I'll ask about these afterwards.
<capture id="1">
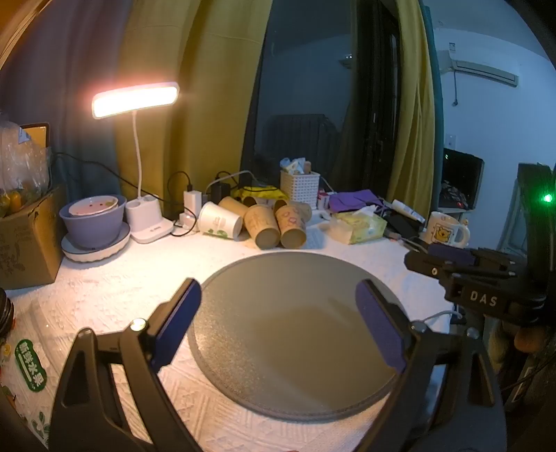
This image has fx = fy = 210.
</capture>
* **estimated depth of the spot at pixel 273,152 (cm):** 76
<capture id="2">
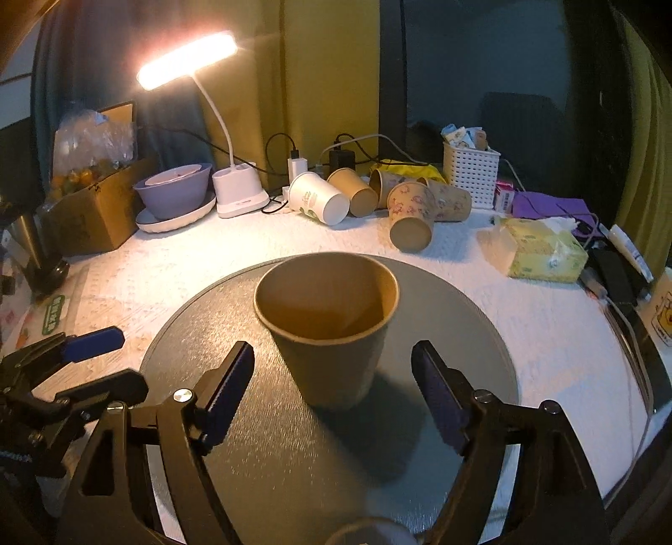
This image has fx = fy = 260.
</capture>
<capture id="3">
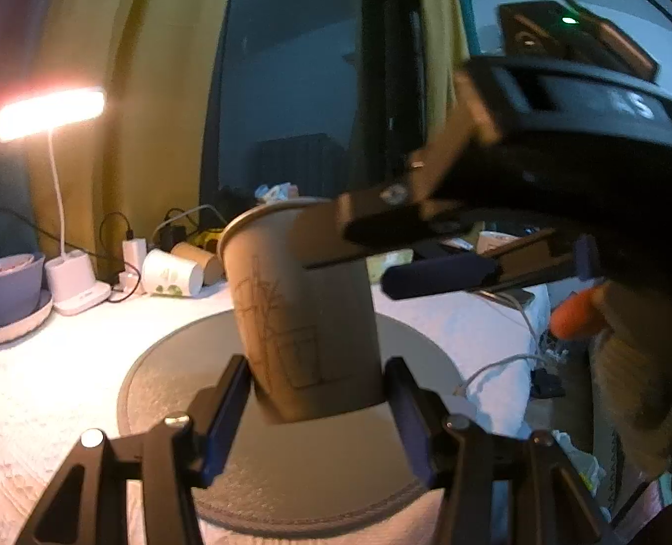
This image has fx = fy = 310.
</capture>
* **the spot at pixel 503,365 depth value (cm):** 27
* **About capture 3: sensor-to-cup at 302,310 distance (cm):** 10
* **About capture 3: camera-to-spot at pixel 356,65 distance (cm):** 110
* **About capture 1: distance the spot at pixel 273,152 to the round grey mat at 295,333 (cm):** 67
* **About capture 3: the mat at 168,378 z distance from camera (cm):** 23
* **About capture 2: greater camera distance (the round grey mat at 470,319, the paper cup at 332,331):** round grey mat
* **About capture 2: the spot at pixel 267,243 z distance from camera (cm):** 35
